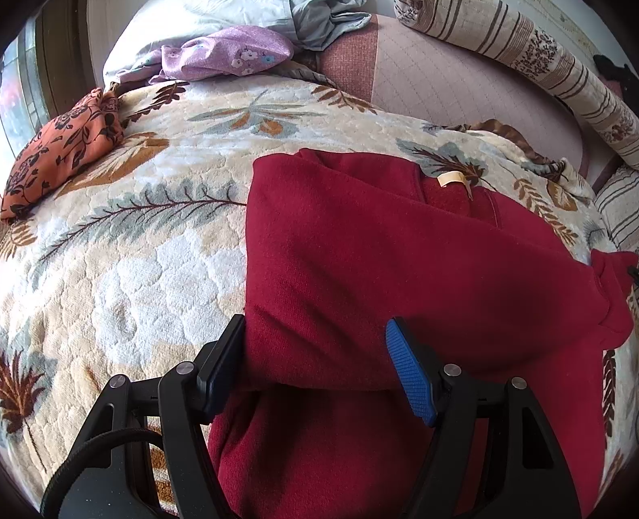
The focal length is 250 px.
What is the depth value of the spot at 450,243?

0.158 m

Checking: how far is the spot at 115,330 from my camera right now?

0.108 m

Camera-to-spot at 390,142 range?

0.281 m

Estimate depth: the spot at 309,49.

0.346 m

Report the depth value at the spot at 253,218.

0.148 m

